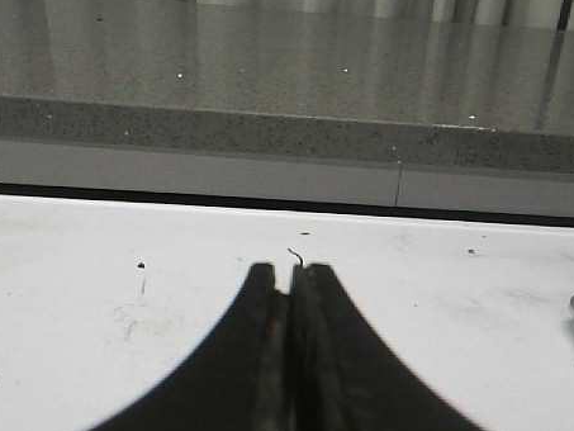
Okay, how far behind pixel (x=570, y=430) does pixel (x=191, y=86) sit (mm)? Roughly is fine.
250 millimeters

Where along the depth axis is pixel (x=52, y=216), counting from the camera (mm)? Roughly is fine.
558 millimeters

Give an estimate of the distance between pixel (x=109, y=84) and pixel (x=289, y=179). (in mm) Roughly is fine.
201 millimeters

What's the z-distance of pixel (x=289, y=179) from the camera (mm)? Roughly is fine.
591 millimeters

Range to pixel (x=430, y=188) (mm)? Roughly is fine.
593 millimeters

Pixel (x=191, y=86) and pixel (x=392, y=235): distance (mm)? Roughly is fine.
246 millimeters

Along the viewing direction, how far away is pixel (x=109, y=84) (mm)? Roughly is fine.
607 millimeters

Looking at this photo, what's the depth of pixel (x=392, y=235) (mm)? Roughly is fine.
565 millimeters

